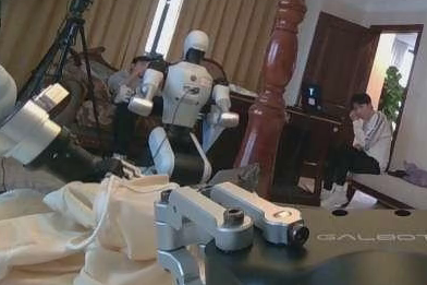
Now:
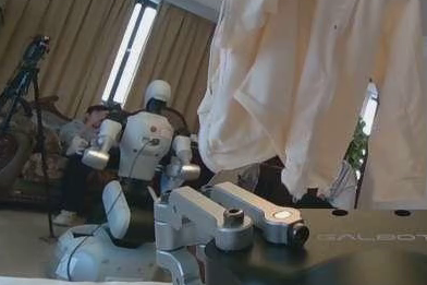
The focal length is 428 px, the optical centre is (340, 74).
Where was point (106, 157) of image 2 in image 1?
[150, 105]
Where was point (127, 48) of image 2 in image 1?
[167, 0]
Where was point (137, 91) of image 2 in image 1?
[178, 41]
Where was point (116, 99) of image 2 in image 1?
[158, 50]
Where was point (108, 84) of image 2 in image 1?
[150, 35]
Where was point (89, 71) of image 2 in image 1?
[132, 23]
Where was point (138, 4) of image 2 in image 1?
out of view
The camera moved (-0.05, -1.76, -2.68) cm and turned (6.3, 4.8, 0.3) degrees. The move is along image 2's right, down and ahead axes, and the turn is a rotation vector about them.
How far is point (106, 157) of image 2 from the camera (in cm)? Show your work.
Same point in image 1: (150, 105)
Lens distortion: small
Corrected for the turn = (150, 105) rotated by (-6.3, -4.8, -0.3) degrees = (102, 156)
Parallax in x = 102 - 106 = -4 px, too small to triangulate
Depth ≈ 219.5 cm
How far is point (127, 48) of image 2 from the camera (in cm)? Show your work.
Same point in image 1: (167, 0)
Lens distortion: small
Corrected for the turn = (167, 0) rotated by (-6.3, -4.8, -0.3) degrees = (126, 47)
Parallax in x = 126 - 127 = -1 px, too small to triangulate
Depth ≈ 470.3 cm
